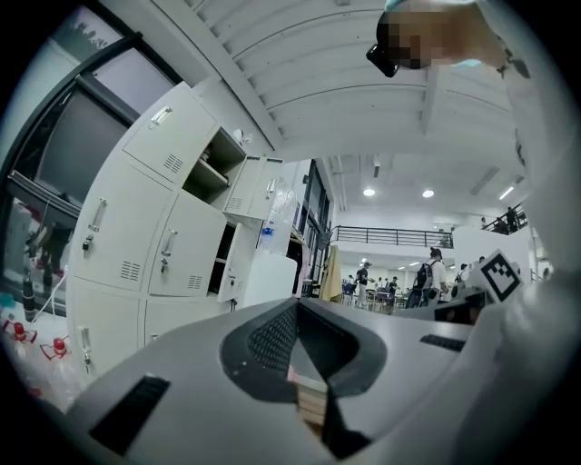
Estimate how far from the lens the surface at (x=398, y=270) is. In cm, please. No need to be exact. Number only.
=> 535
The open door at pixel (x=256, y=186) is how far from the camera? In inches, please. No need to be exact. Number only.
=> 29
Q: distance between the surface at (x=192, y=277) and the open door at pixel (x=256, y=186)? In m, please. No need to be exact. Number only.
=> 0.57
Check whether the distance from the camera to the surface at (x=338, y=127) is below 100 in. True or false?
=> true
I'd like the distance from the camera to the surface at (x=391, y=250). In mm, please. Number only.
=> 5430
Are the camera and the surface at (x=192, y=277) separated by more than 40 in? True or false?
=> false
